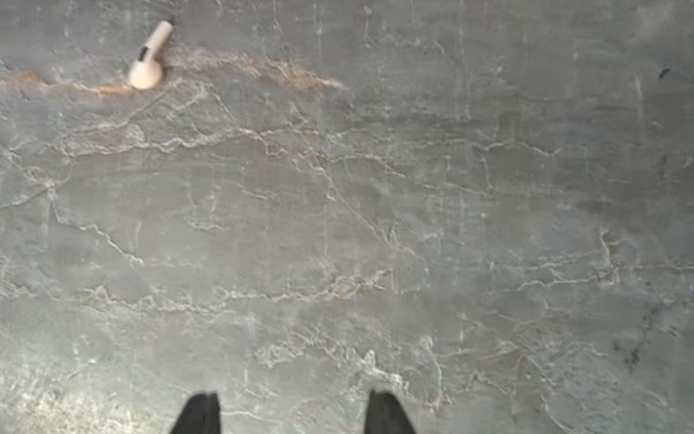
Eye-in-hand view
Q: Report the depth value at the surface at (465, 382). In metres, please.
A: roughly 0.278 metres
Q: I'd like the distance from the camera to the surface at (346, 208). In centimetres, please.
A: roughly 27.9 centimetres
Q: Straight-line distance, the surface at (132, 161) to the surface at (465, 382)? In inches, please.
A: roughly 6.9 inches
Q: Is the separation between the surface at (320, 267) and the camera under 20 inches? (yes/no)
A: yes
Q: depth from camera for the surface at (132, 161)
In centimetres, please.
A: roughly 28.1 centimetres
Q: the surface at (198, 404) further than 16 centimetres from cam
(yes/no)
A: no
